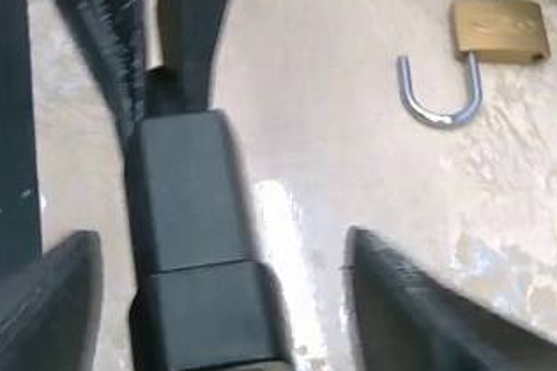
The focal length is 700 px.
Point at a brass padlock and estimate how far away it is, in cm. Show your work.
Pixel: (503, 30)
Opposite edges: (453, 30), (545, 30)
Apparent size = 545 - 453 = 92 px
Real size: about 6.7 cm
Depth = focal length * real size / apparent size = 700 * 6.7 / 92 = 51.0 cm
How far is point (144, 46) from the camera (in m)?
0.178
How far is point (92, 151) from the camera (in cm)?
47.4
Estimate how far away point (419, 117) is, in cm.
48.4
